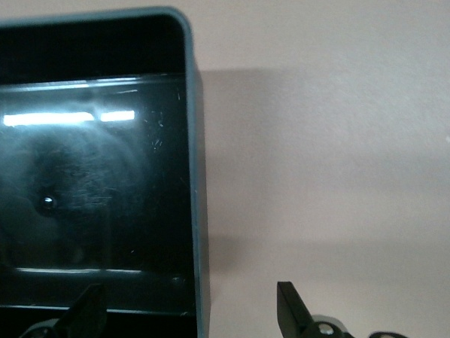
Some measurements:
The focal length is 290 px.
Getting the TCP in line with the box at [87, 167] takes 4 inches left and 2 inches up.
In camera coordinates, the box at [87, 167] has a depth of 10 inches.
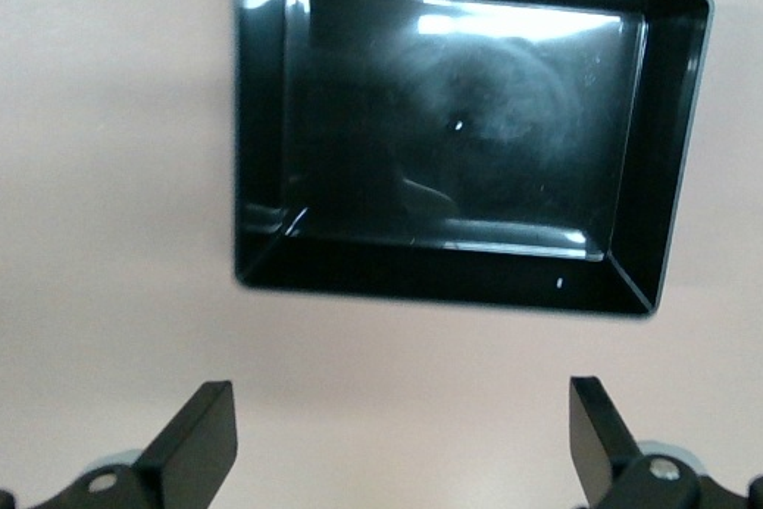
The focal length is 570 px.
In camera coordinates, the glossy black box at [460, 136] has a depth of 20 inches.
